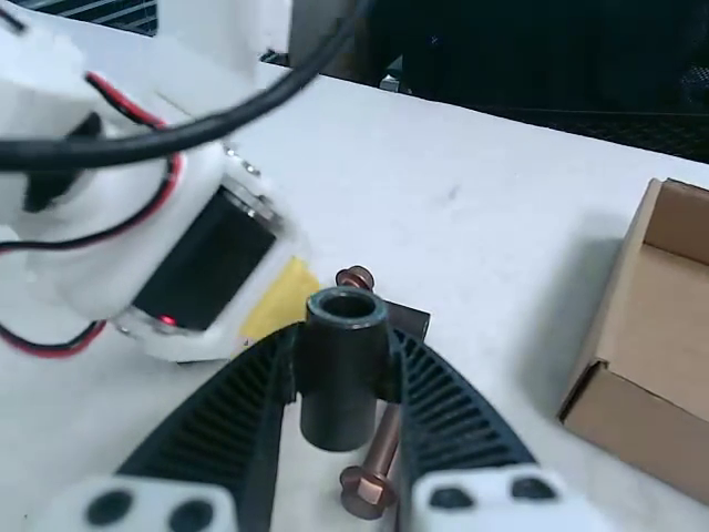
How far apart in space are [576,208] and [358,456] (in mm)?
238

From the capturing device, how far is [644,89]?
0.661 meters

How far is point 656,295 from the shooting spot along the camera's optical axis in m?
0.272

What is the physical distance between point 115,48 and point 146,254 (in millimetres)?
540

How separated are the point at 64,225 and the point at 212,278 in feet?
0.102

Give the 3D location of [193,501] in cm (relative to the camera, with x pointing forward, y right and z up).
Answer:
(7.1, -2.4, -3.3)

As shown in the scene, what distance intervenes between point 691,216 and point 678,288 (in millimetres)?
41

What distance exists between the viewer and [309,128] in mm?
418

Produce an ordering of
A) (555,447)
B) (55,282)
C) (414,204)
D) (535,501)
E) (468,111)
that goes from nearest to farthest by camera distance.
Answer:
(535,501) → (55,282) → (555,447) → (414,204) → (468,111)

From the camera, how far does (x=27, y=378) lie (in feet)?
0.696

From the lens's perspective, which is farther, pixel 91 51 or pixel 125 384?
pixel 91 51

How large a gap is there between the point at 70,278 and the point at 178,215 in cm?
2.6

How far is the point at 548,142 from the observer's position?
1.363ft

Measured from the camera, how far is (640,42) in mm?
630

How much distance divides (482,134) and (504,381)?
25.6 centimetres

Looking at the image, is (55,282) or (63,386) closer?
(55,282)

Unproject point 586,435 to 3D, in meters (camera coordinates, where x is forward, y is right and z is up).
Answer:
(0.198, 0.087, -0.066)

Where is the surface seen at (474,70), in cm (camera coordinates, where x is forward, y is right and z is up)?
(73.8, 16.2, 28.9)

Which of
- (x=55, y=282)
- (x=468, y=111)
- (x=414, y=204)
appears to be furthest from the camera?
(x=468, y=111)

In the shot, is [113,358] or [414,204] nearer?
[113,358]

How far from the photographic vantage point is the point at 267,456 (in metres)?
0.092

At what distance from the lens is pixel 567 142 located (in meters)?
0.417

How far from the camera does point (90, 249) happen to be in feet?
0.336
